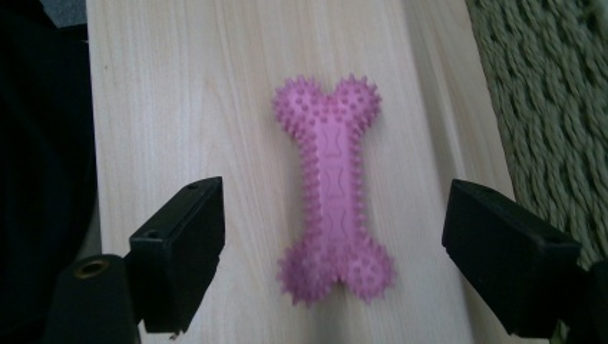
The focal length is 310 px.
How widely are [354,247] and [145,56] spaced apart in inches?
6.66

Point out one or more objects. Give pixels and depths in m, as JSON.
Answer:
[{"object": "bone", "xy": [333, 194], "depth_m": 0.152}]

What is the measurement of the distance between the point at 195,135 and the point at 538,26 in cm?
19.1

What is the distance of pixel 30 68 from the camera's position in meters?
0.258

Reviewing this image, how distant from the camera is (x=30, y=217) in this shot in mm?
226

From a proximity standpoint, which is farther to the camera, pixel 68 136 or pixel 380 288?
pixel 68 136

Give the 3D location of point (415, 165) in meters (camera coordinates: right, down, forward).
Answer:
(0.066, -0.004, 0.185)

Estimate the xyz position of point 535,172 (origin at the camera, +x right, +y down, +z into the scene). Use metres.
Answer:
(0.124, 0.001, 0.166)

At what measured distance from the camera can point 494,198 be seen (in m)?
0.083

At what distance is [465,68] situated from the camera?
0.647 ft

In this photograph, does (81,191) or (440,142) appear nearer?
(440,142)

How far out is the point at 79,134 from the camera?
259mm

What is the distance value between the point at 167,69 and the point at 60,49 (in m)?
0.164

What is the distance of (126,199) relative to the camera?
177mm

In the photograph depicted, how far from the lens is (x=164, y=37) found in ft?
0.641

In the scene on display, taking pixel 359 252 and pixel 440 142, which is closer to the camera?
pixel 359 252

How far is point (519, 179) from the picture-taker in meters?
0.177

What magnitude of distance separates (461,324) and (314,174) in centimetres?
11.7
